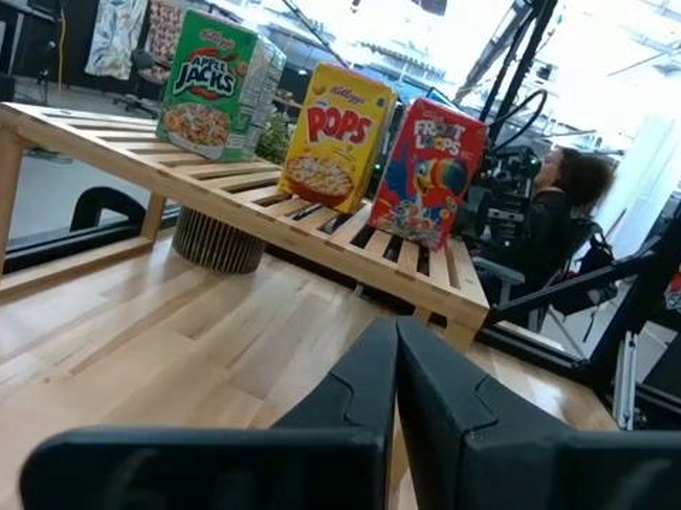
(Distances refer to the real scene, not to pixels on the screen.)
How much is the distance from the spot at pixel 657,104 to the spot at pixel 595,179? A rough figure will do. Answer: 140 inches
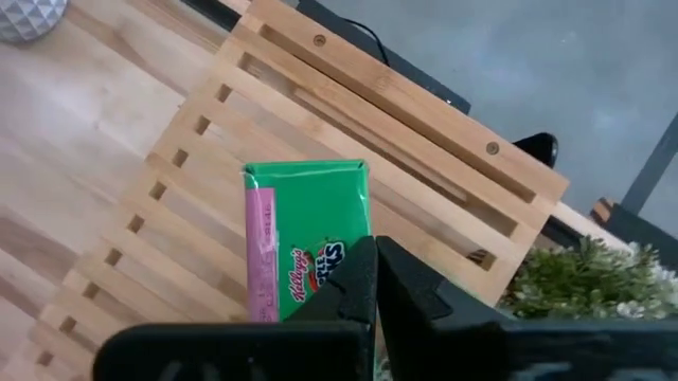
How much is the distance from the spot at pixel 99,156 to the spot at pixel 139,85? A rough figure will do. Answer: 4 inches
